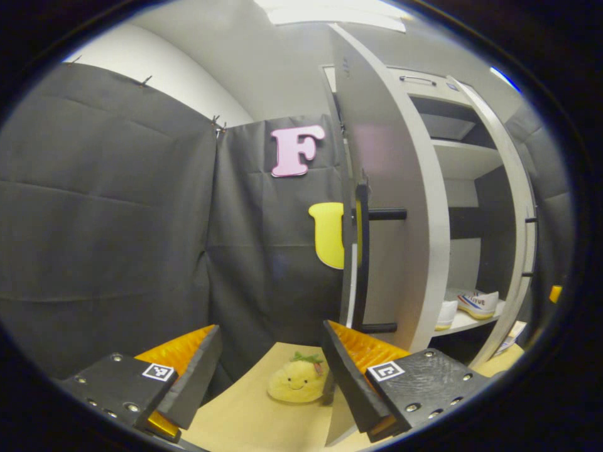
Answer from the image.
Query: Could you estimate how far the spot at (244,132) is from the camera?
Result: 105.8 cm
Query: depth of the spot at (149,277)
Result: 55.3 cm
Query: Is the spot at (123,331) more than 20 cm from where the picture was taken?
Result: yes
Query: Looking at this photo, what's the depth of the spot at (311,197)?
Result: 92.8 cm
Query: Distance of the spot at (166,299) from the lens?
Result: 60.2 cm
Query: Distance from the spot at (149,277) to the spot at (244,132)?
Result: 102.7 cm
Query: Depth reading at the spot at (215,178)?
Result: 97.8 cm
